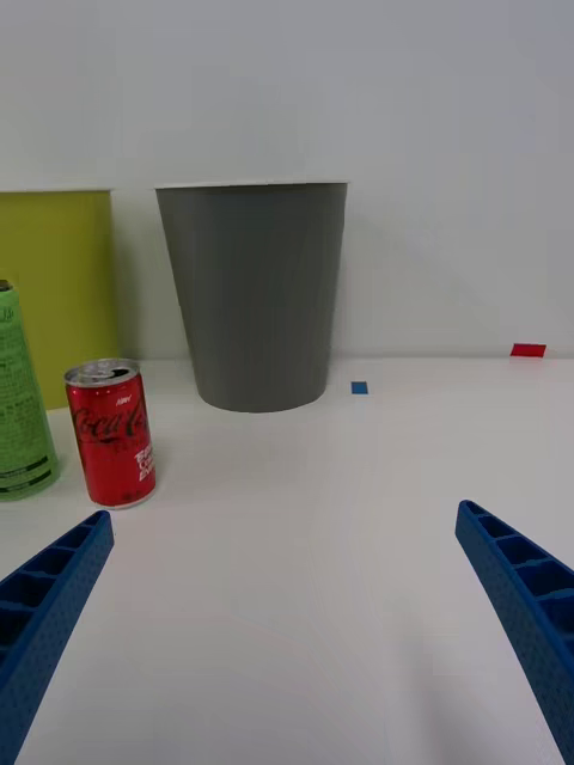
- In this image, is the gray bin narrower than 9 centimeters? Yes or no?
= No
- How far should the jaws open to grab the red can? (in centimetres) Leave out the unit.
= 4.9
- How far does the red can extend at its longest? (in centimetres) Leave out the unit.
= 11.2
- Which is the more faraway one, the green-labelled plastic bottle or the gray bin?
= gray bin
